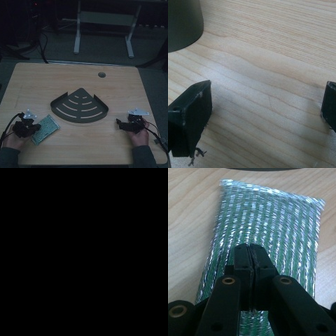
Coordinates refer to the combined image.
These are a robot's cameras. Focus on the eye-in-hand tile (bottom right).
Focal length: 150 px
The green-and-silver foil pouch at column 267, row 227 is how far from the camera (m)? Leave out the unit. 0.130
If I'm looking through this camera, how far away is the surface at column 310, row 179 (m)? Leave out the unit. 0.168
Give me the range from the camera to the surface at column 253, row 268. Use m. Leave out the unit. 0.083
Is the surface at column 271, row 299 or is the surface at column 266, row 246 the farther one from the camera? surface at column 266, row 246
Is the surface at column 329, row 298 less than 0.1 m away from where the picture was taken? No
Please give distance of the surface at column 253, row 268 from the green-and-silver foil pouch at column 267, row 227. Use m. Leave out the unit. 0.058
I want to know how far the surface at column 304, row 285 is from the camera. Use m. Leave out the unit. 0.133
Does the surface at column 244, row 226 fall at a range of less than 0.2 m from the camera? Yes
